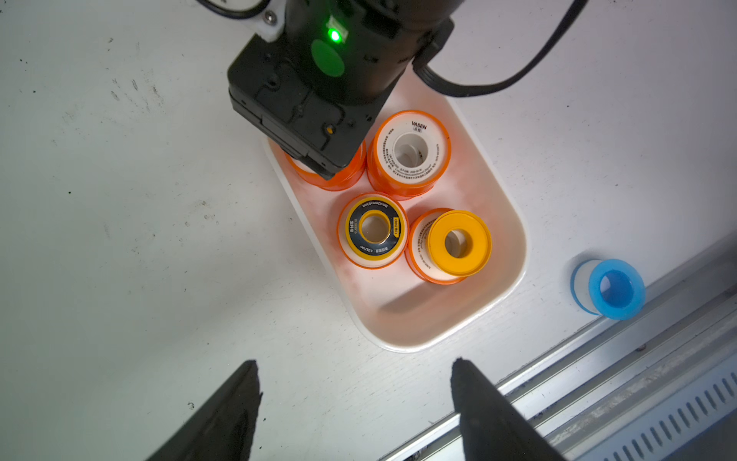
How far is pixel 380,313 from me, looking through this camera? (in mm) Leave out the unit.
264
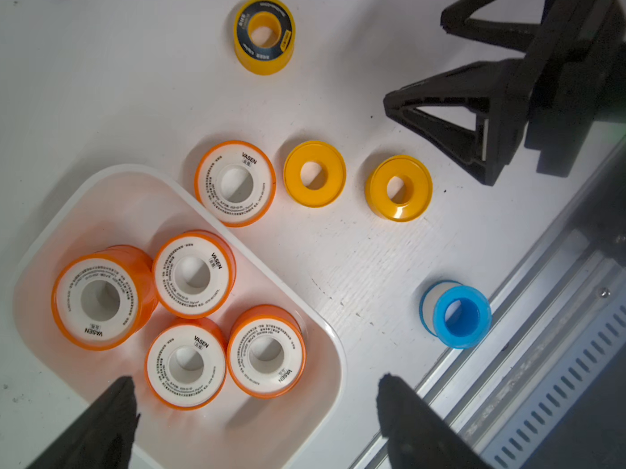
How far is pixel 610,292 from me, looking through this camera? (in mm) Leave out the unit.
347
